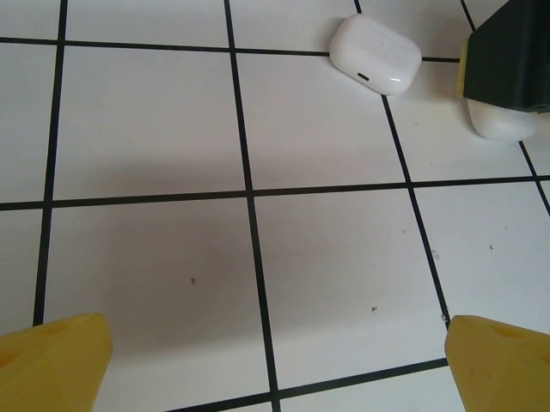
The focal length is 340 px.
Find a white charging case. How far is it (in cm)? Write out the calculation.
Pixel: (369, 51)
Edge pixels: (336, 34), (413, 76)
Size in the image = √((413 - 336)² + (76 - 34)²) = 88 px
Physical size ≈ 5.8 cm
Distance from the camera = focal length × physical size / size in the image = 340 × 5.8 / 88 = 22.4 cm
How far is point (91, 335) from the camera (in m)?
0.083
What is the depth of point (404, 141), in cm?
22.0
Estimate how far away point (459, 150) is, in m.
0.226
